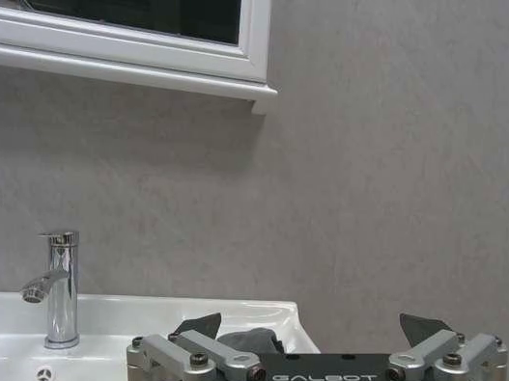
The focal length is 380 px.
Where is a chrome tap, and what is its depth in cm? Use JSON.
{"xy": [60, 322], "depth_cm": 60.3}
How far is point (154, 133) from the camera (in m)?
0.689
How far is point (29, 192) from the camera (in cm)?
65.3
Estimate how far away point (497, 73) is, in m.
0.829
